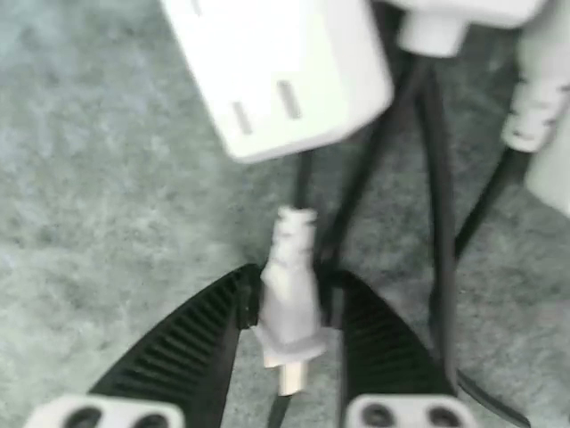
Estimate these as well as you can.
Q1. Check whether the surface at (29, 401) lies at a greater depth than the surface at (29, 58). Yes or no?
A1. yes

Q2. Measure the straight-line distance from the surface at (411, 229) to the white plug at (289, 312). Tell me briefly.
A2. I'd say 4.1 centimeters.

Q3. Looking at this photo, what's the depth of the white plug at (289, 312)? Tell me briefly.
A3. 11.1 centimeters.

Q4. 6 centimeters: is the surface at (64, 256) farther than that from the camera? Yes or no?
A4. yes

